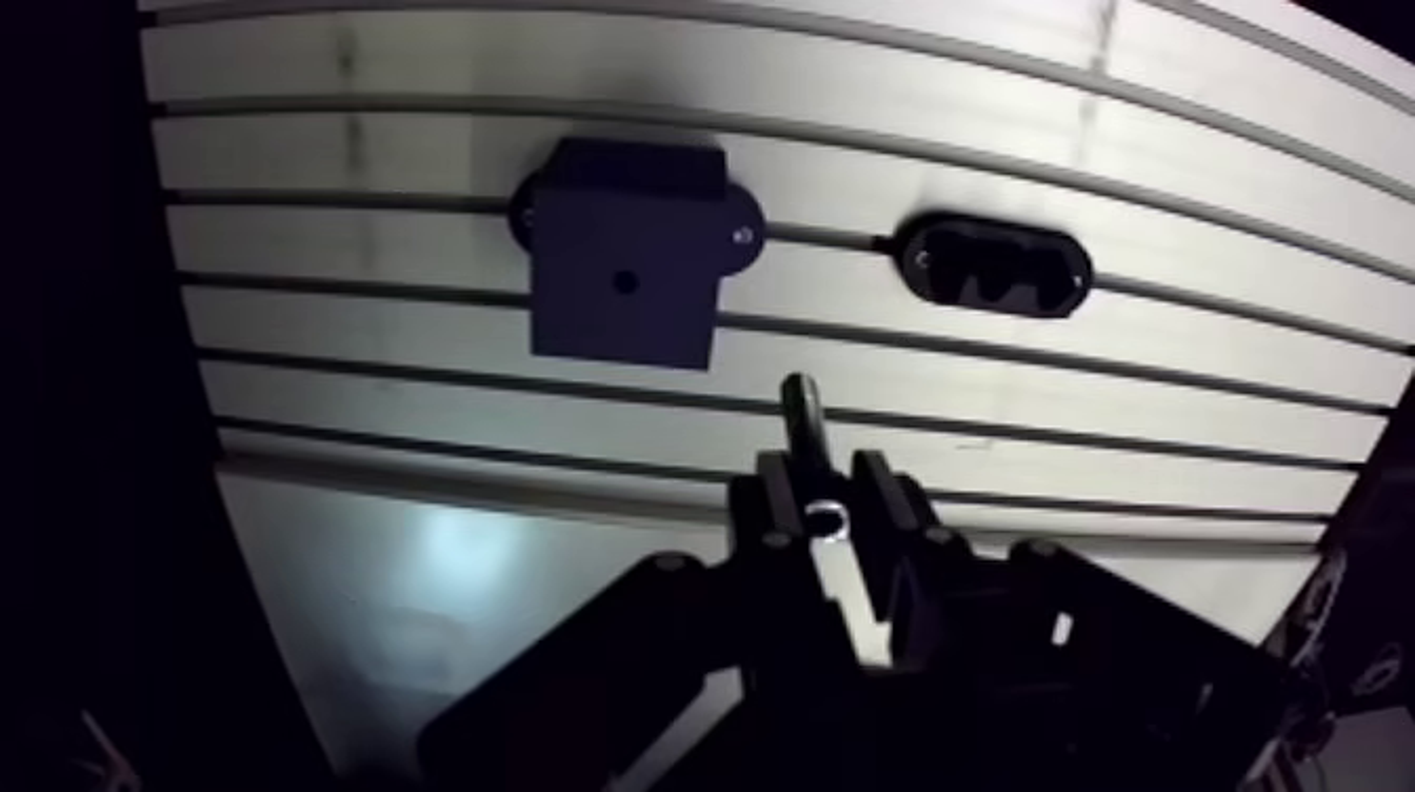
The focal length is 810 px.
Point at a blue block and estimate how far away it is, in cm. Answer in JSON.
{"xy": [626, 255], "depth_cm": 30.7}
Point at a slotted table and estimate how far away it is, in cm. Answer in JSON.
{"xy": [1180, 403], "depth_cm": 41.3}
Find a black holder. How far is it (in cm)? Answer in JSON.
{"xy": [994, 264], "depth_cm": 35.5}
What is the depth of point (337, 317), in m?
0.406
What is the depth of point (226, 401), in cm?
44.1
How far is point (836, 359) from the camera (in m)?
0.409
